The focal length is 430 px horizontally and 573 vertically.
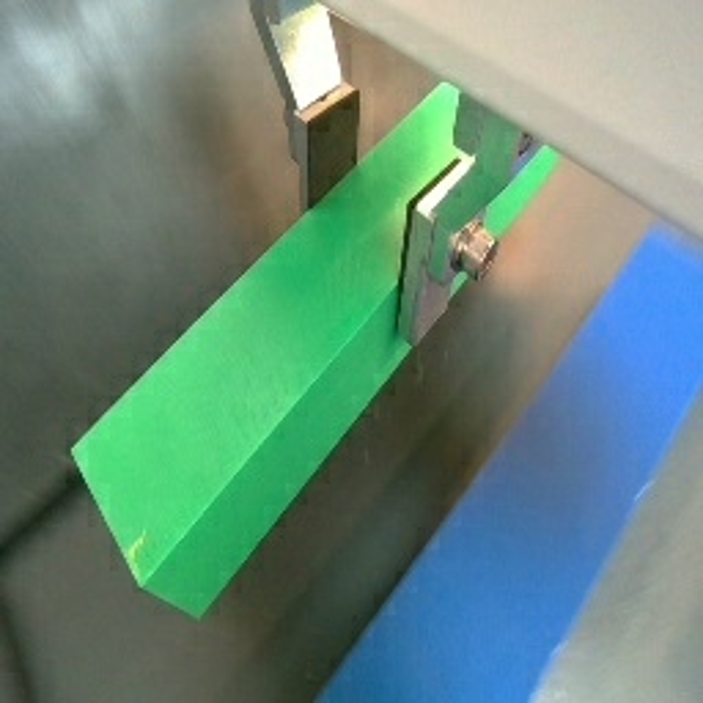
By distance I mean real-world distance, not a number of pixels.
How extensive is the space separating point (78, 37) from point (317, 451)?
0.158m

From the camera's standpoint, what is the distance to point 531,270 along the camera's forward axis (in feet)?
0.708

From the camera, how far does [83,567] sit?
16.4 centimetres

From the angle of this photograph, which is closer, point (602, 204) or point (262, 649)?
point (262, 649)

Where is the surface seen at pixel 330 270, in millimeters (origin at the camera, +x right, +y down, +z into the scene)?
(-4, -21, 143)

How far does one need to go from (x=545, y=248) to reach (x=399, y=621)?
0.553 ft

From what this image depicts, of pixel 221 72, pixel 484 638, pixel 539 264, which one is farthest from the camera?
pixel 539 264

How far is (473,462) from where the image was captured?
6.81 inches

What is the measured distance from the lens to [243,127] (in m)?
0.200

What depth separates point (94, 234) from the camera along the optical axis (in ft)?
0.575

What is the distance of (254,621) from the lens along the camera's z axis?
0.152 m

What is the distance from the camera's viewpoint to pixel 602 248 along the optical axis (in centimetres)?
21.9

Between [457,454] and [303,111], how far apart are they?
114 mm

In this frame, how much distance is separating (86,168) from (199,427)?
11.0 centimetres

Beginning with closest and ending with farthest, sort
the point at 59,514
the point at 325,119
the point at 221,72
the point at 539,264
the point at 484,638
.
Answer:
the point at 484,638
the point at 325,119
the point at 59,514
the point at 221,72
the point at 539,264

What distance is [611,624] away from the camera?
0.145 meters

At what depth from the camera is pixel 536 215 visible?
0.233m

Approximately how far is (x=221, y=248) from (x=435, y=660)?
0.496 ft

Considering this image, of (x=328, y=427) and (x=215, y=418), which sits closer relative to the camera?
(x=215, y=418)

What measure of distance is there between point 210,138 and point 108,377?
9.0 cm

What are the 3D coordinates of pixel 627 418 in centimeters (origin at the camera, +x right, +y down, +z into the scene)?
(9.1, 1.5, 13.7)

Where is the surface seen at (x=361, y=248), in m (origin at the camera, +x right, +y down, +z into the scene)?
(0.006, -0.027, 0.147)
